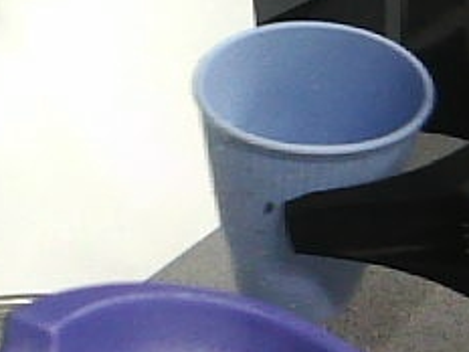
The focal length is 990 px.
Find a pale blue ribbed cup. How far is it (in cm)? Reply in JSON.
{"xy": [312, 104], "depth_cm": 39.3}
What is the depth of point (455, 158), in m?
0.342
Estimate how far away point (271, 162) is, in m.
0.349
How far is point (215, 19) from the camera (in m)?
0.862
